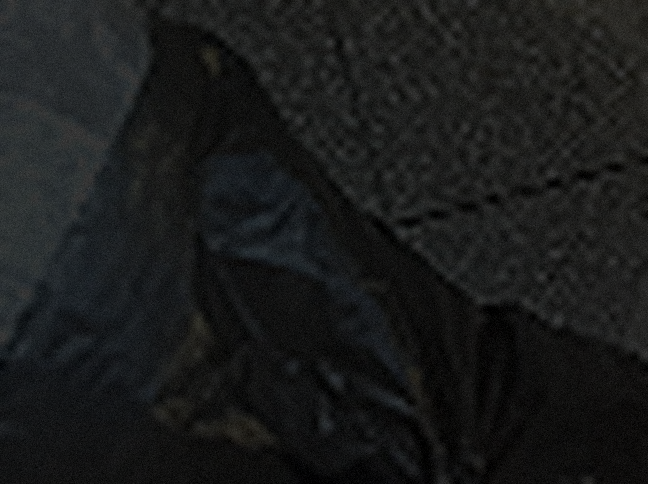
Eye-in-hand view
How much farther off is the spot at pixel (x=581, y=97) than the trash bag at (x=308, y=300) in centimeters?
I'd say 99.4 cm.
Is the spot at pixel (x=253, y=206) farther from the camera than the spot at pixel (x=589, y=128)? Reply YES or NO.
NO
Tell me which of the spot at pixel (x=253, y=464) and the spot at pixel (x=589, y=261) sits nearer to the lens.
The spot at pixel (x=253, y=464) is nearer.
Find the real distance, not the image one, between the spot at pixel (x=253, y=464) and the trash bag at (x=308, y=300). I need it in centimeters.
About 3.1 cm, straight-line.
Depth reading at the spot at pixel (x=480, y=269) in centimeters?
About 101.7 cm from the camera.
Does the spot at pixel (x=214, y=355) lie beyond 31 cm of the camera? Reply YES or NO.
NO
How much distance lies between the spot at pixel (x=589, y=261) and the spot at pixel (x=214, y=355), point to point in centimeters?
I'd say 104.4 cm.
